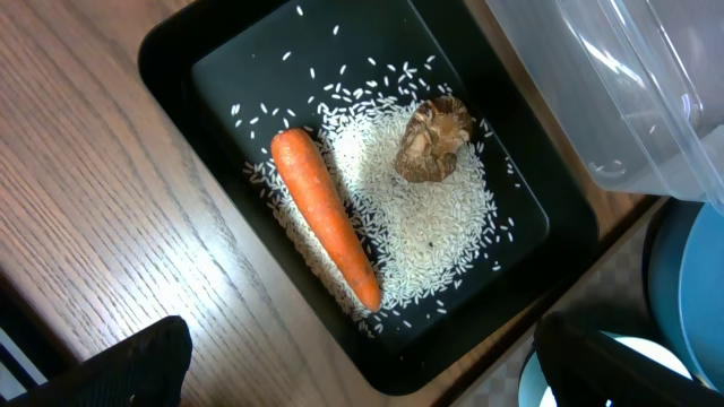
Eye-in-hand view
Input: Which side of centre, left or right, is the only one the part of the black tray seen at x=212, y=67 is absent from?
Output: Right
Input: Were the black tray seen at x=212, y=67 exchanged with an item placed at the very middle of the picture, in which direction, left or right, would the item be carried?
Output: Left
